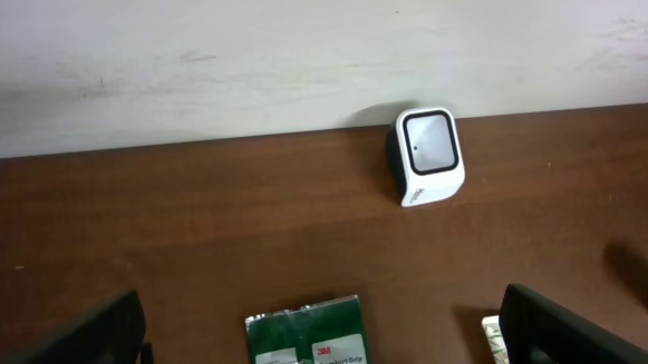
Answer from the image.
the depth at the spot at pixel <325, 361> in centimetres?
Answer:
Roughly 42.9 cm
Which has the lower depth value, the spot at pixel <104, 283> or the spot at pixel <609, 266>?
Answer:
The spot at pixel <104, 283>
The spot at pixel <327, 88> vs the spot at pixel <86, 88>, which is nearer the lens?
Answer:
The spot at pixel <86, 88>
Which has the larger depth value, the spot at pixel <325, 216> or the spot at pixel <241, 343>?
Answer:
The spot at pixel <325, 216>
